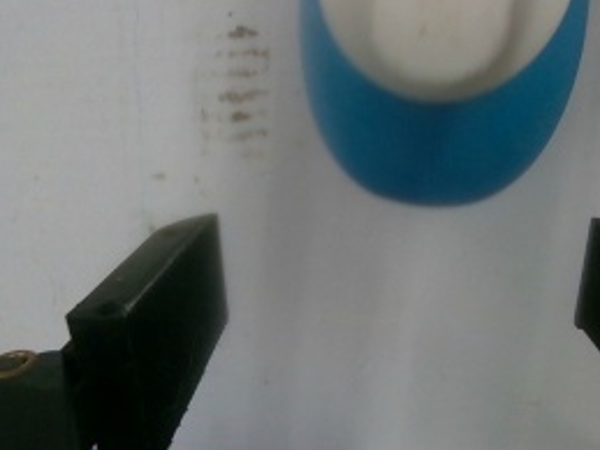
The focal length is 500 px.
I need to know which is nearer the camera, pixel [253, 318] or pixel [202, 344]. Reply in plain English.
Should be pixel [202, 344].
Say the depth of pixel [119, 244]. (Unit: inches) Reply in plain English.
Somewhere near 12.5 in.
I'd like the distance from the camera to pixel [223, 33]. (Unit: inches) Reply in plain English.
I'd estimate 11.2 in.
